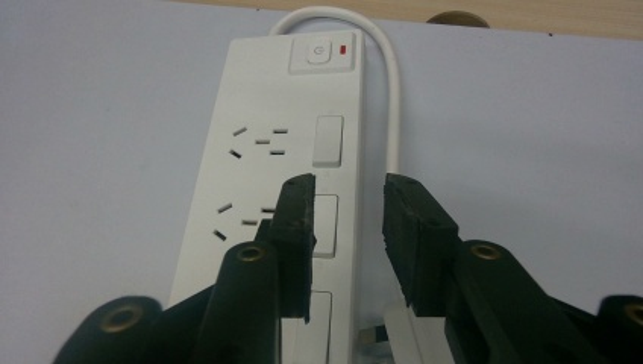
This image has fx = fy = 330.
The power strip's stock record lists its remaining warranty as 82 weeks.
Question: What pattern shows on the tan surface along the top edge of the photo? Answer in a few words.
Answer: wood grain

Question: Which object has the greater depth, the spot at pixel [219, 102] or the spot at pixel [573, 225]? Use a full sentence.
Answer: Of the spot at pixel [219, 102] and the spot at pixel [573, 225], the more distant from the viewpoint is the spot at pixel [219, 102].

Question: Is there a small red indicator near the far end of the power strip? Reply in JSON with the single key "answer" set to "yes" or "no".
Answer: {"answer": "yes"}

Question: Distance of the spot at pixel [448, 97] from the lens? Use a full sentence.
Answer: The range from the camera to the spot at pixel [448, 97] is 19.1 centimetres.

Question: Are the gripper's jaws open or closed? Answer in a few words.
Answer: They are open

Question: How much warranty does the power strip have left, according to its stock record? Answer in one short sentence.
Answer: The power strip has 82 weeks of warranty left.

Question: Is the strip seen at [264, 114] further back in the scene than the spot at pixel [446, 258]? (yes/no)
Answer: Yes.

